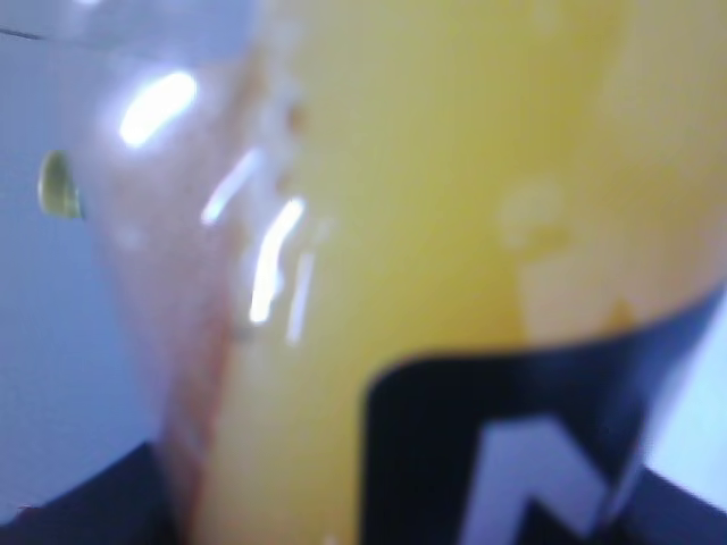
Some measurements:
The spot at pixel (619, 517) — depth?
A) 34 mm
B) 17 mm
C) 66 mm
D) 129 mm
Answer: C
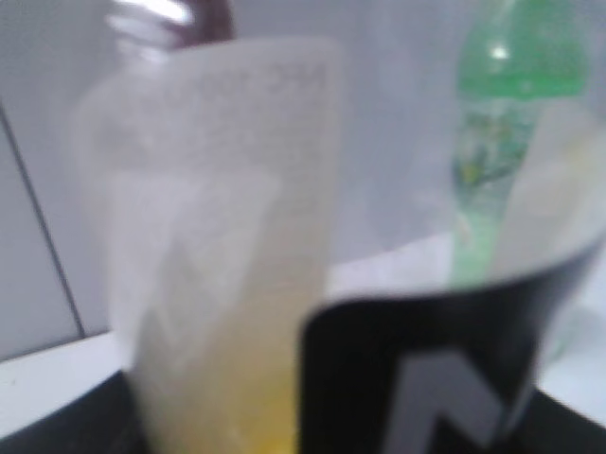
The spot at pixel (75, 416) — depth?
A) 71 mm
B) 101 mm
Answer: A
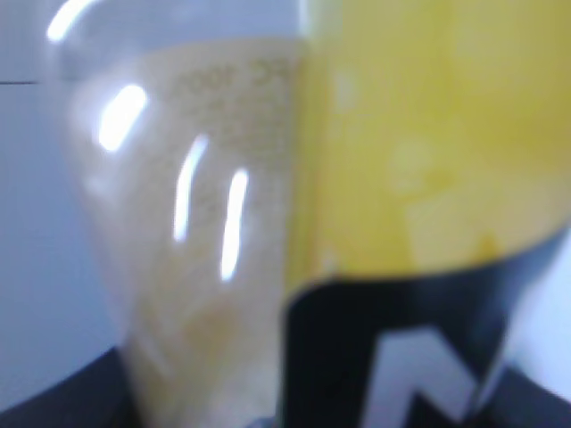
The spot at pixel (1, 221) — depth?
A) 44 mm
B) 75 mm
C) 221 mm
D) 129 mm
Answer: C
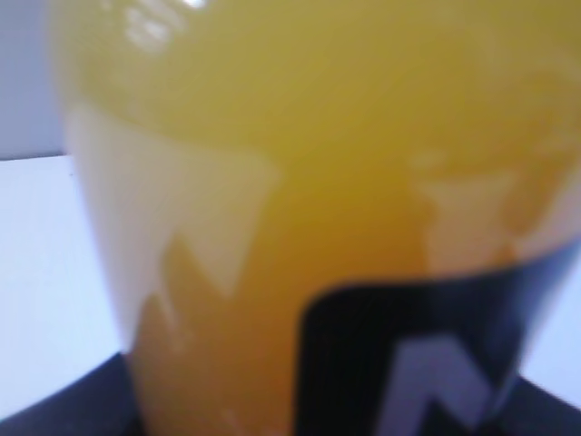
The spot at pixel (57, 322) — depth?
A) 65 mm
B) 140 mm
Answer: B
